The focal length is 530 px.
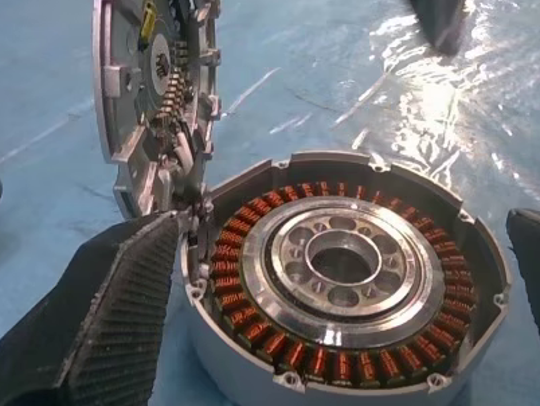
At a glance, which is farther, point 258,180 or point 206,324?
point 258,180

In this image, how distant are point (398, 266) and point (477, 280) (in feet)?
0.080

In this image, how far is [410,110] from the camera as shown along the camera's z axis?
0.920 feet

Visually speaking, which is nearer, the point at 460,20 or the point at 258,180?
the point at 460,20

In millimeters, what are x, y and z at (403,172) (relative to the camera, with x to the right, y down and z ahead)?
(45, -10, 178)

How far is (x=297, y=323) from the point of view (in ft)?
0.452

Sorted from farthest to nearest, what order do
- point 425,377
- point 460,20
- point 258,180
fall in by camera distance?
point 258,180
point 425,377
point 460,20

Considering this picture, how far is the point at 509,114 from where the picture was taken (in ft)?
0.926

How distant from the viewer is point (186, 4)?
0.466 feet

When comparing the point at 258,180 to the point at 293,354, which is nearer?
the point at 293,354

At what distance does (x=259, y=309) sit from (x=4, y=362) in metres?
0.084

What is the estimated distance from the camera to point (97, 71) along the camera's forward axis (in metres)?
0.095

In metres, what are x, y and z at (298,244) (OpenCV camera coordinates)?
(0.009, 0.012, 0.160)

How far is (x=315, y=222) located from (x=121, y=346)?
9.8 cm

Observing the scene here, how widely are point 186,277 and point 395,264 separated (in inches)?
2.37

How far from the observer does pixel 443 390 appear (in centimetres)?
12.4

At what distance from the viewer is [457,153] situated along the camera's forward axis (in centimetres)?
25.2

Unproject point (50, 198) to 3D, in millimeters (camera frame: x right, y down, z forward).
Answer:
(-87, -2, 210)

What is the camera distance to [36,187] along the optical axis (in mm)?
215

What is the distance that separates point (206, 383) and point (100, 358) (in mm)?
91

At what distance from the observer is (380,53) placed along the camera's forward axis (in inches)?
13.10

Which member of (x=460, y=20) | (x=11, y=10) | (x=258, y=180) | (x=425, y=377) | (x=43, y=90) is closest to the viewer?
(x=460, y=20)

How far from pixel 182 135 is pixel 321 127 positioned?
5.15 inches
